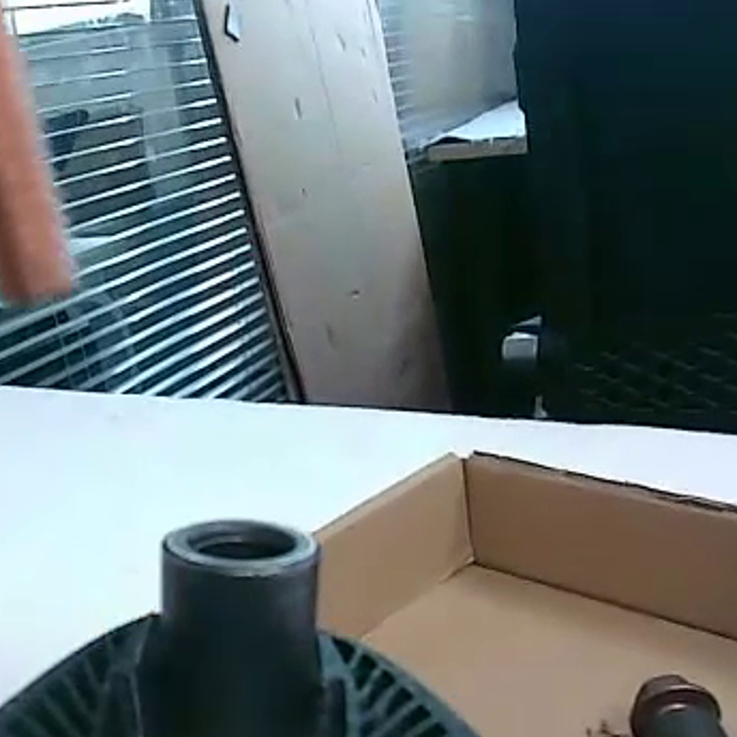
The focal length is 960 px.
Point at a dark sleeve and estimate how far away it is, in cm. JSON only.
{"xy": [236, 594], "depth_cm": 10.7}
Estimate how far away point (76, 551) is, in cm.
38.8
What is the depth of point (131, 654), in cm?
11.7
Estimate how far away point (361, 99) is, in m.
1.26
